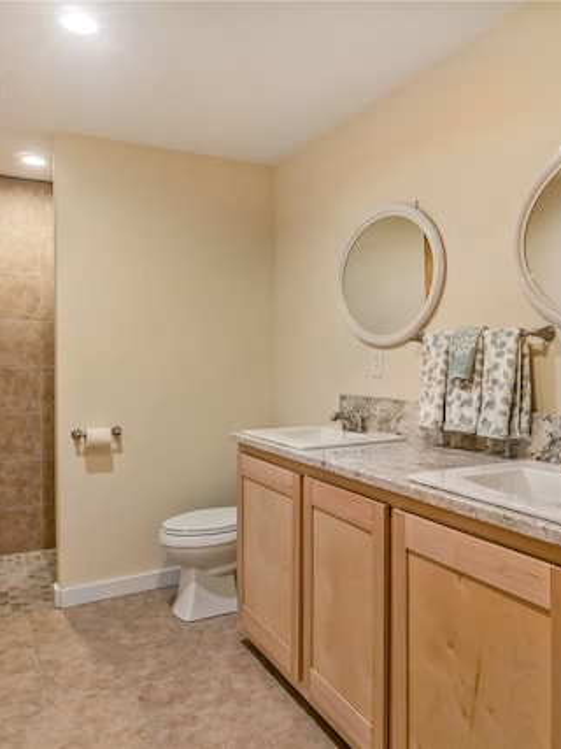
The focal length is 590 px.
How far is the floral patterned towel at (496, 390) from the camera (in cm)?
185.4
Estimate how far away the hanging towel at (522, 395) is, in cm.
183.6
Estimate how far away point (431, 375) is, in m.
2.094
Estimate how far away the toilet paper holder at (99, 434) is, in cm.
294.9
